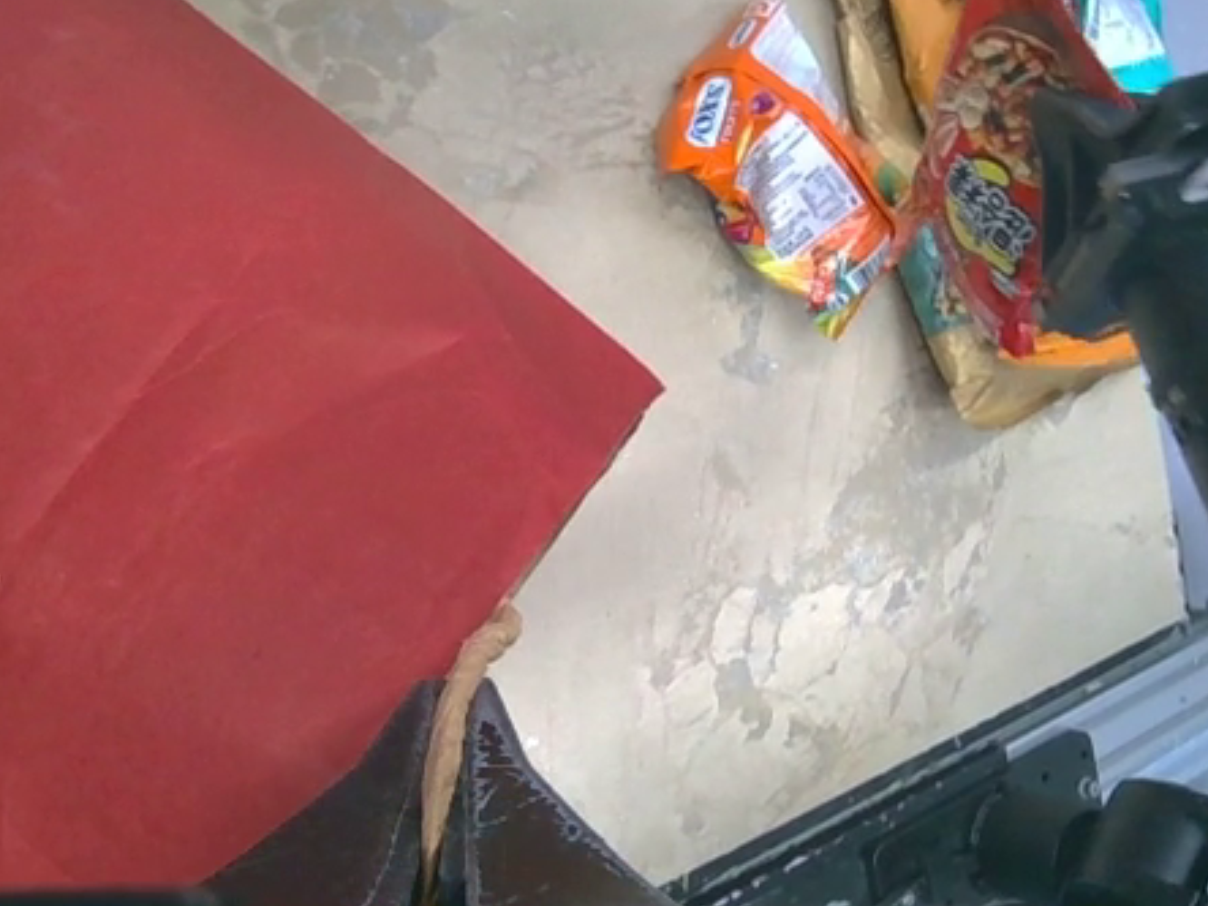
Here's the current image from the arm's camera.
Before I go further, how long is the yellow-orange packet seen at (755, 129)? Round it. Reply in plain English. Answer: Maybe 14 cm.
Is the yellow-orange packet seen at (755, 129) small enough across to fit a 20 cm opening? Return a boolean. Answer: True
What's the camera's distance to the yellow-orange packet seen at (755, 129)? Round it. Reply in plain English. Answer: The camera is 50 cm from the yellow-orange packet seen at (755, 129).
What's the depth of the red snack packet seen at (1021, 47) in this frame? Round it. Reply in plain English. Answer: I'd estimate 39 cm.
